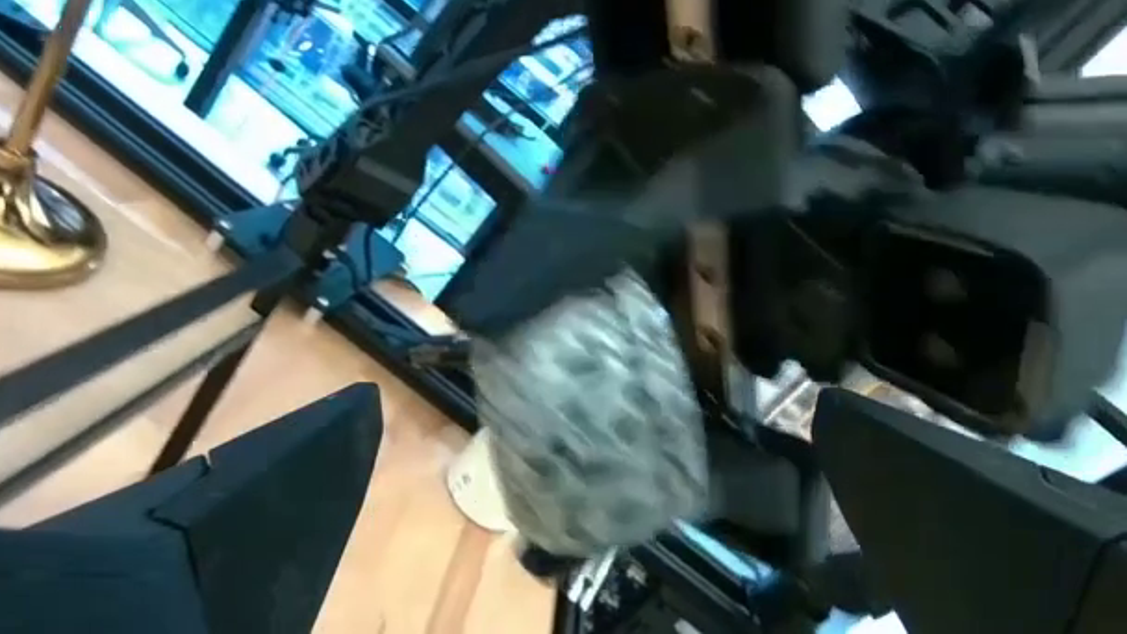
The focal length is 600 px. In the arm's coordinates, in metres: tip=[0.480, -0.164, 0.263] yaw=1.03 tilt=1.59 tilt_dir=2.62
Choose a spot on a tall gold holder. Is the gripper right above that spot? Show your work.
Tall gold holder: pixel (25, 238)
Where the gripper would land: (578, 427)
Gap right in the picture ≈ -0.144 m
Gap up in the picture ≈ 0.092 m
Picture right, in the arm's axes = (cos(yaw), sin(yaw)) = (cos(1.03), sin(1.03)) = (0.515, 0.857)
Picture up, in the arm's axes = (-sin(yaw), cos(yaw)) = (-0.857, 0.515)
Move = gap right × picture right + gap up × picture up = -0.144 × (0.515, 0.857) + 0.092 × (-0.857, 0.515) = (-0.153, -0.076) m
Goal = tip + move = (0.480, -0.164) + (-0.153, -0.076) = (0.327, -0.240) m
Distance to move = √((-0.153)² + (-0.076)²) = 0.171 m
Lined up (within 0.02 m)? 0.171 ≥ 0.02, so no
